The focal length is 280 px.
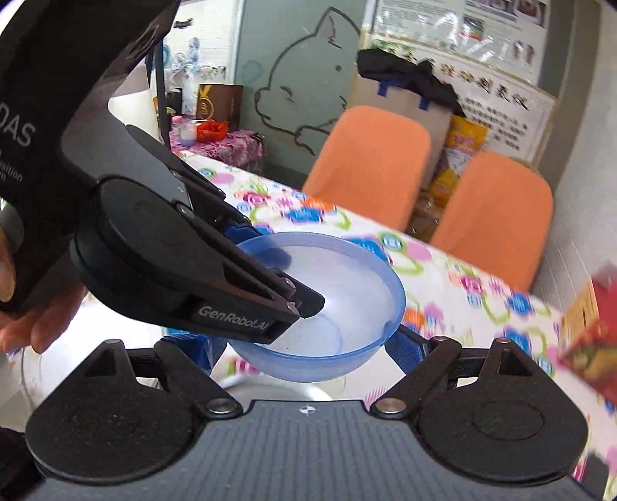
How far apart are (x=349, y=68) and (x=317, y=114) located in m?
0.322

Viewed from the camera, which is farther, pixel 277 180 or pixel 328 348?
pixel 277 180

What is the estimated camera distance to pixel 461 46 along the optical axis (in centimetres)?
88.2

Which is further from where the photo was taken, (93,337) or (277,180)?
(277,180)

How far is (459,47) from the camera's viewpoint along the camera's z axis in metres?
0.887

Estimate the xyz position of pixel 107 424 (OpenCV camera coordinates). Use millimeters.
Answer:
(-41, 35, 40)

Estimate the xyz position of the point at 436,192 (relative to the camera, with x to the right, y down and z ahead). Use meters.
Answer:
(0.547, -0.255, 1.134)

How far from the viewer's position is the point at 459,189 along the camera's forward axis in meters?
0.799

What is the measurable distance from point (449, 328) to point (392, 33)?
130.1 centimetres

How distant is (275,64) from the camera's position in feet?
4.598

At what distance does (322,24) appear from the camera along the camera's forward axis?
1.151 meters

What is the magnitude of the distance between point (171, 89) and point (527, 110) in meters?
2.343

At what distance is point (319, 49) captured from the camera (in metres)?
1.242

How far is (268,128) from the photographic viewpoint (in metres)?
1.636

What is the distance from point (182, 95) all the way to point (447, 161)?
1.915 metres

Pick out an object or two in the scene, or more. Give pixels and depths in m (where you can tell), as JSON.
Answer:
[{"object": "translucent blue bowl", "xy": [347, 278], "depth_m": 0.170}, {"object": "red carton", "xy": [590, 347]}]

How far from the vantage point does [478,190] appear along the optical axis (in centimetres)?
77.6

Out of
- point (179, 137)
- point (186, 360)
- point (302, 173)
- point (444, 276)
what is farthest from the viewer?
point (302, 173)
